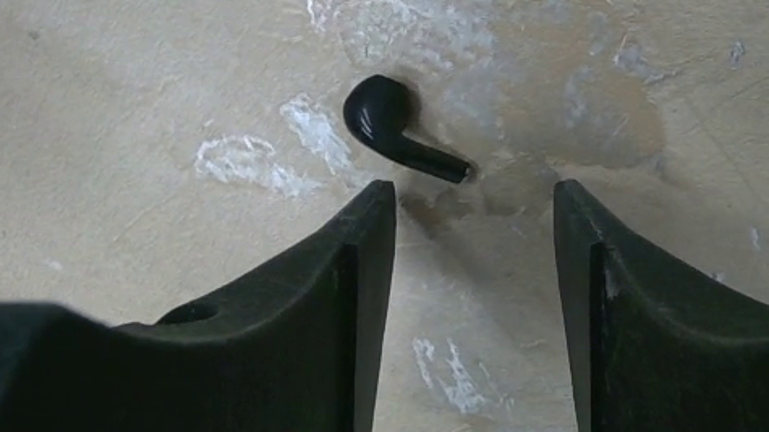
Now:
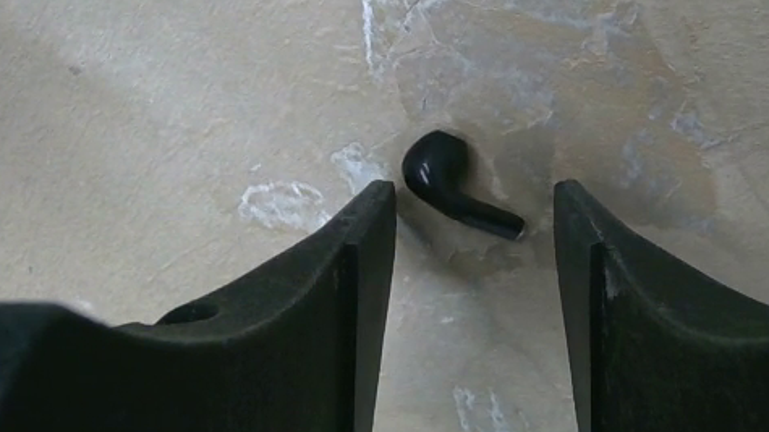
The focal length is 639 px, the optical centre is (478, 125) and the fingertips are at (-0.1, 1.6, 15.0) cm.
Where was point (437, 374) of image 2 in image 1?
[396, 325]
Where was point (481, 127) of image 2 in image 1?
[423, 71]
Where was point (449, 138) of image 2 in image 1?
[392, 83]
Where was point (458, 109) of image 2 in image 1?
[400, 54]
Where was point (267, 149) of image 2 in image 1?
[219, 104]
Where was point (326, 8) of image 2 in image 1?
out of view
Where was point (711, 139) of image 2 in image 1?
[655, 74]
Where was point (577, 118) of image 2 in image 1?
[517, 59]
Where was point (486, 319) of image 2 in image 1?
[440, 268]
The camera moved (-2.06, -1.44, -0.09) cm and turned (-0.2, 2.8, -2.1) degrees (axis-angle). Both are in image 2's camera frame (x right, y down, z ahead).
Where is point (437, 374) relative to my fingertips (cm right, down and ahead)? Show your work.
Match in image 1: (396, 325)
Lens distortion: small
With the camera's turn undone = (396, 325) rotated by (0.2, -2.8, 2.1) degrees = (357, 320)
Shift in x = 357 - 437 = -80 px
Pixels from centre = 357 - 478 = -121 px
Depth = (focal length * move right - pixels from centre * move ahead) / shift = (639 * (-2.06) - (-121) * (-0.09)) / (-80) = (-1316.34 - 10.89) / (-80) = -1327.23 / (-80) = 16.6 cm
Right of the camera = (x - centre x) * depth / focal length = (437 - 478) * 16.6 / 639 = -1.1 cm
Down from the camera = (y - centre y) * depth / focal length = (374 - 125) * 16.6 / 639 = 6.5 cm
Offset = (right, down, depth) - fingertips = (-1.1, 6.5, 16.6) - (-0.1, 1.6, 15.0) = (-1.0, 4.9, 1.6) cm
Is that point where the fingertips would close? no
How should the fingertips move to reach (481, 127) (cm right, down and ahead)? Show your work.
Match in image 1: (423, 71)
Lens distortion: small
With the camera's turn undone = (423, 71) rotated by (0.2, -2.8, 2.1) degrees = (393, 66)
Shift in x = 393 - 481 = -88 px
Pixels from centre = 393 - 478 = -85 px
Depth = (focal length * move right - pixels from centre * move ahead) / shift = (639 * (-2.06) - (-85) * (-0.09)) / (-88) = (-1316.34 - 7.65) / (-88) = -1323.99 / (-88) = 15.0 cm
Right of the camera = (x - centre x) * depth / focal length = (481 - 478) * 15.0 / 639 = 0.1 cm
Down from the camera = (y - centre y) * depth / focal length = (127 - 125) * 15.0 / 639 = 0.0 cm
Offset = (right, down, depth) - fingertips = (0.1, 0.0, 15.0) - (-0.1, 1.6, 15.0) = (0.2, -1.6, 0.0) cm
Is that point where the fingertips would close? maybe
